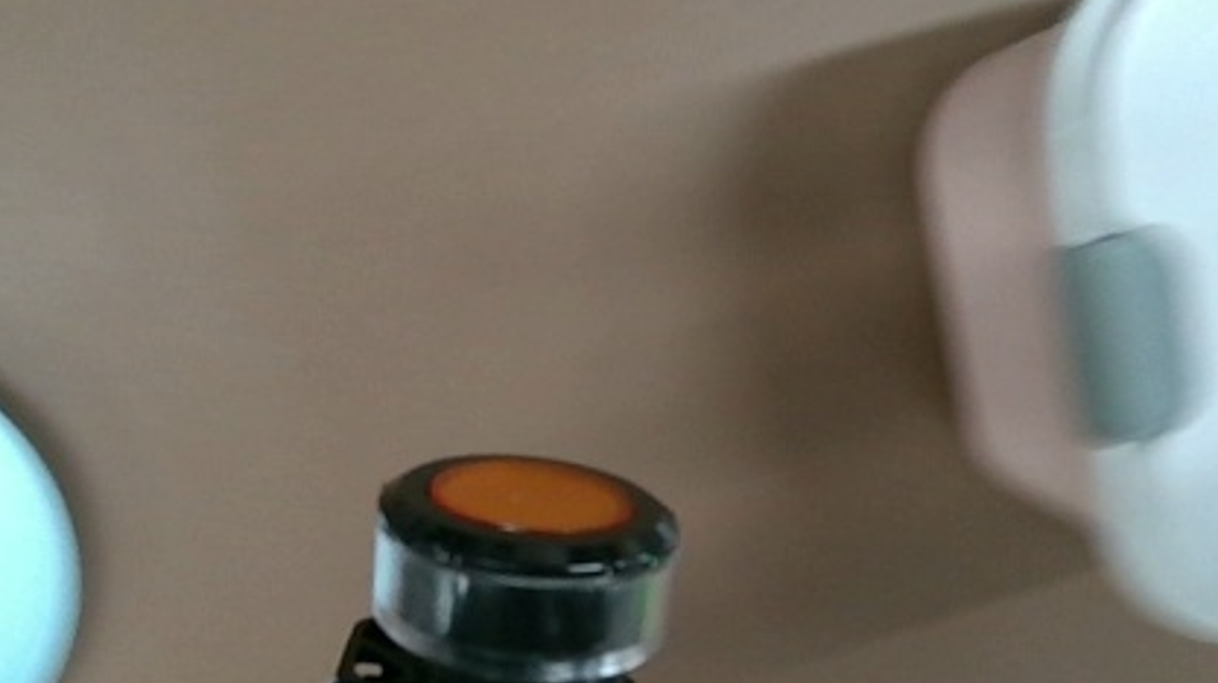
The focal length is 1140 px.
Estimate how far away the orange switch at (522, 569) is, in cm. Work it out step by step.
Real span ≈ 3.0 cm
Edge pixels: (375, 556), (669, 583)
Span in pixels = √((669 - 375)² + (583 - 556)²) = 295 px
Depth = focal length · real span / span in pixels = 1140 · 3.0 / 295 = 11.6 cm
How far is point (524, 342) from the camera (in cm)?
46.6
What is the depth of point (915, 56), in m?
0.47
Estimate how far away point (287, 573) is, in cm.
46.5
